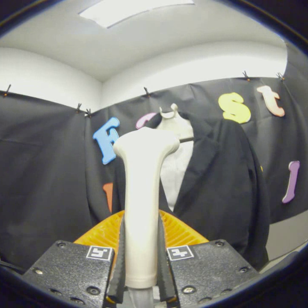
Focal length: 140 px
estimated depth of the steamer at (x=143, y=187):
13.3 centimeters
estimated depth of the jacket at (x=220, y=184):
29.3 centimeters
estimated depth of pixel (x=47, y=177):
62.7 centimeters
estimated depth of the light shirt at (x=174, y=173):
35.2 centimeters
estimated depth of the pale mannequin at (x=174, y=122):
41.6 centimeters
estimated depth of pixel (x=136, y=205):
11.9 centimeters
